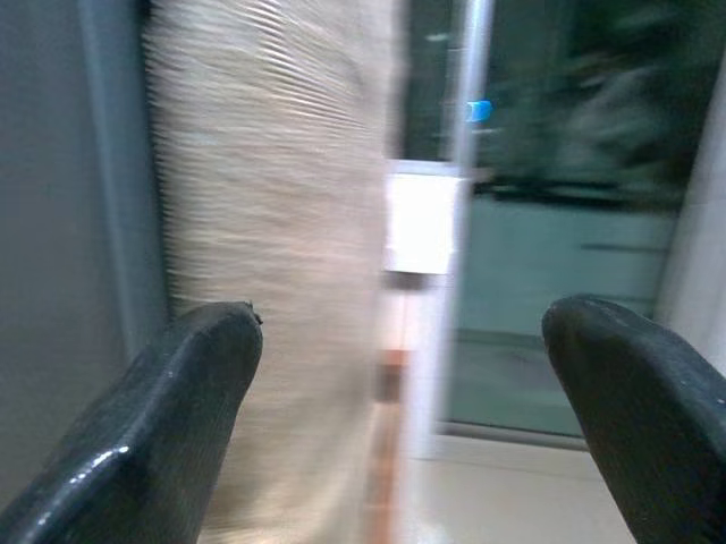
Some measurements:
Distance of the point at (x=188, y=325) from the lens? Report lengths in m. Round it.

around 0.08 m

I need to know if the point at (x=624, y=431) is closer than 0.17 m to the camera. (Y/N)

Y

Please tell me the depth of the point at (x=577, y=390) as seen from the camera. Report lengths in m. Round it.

around 0.08 m

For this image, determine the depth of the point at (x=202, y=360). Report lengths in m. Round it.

around 0.07 m

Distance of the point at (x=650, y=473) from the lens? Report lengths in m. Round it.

around 0.07 m

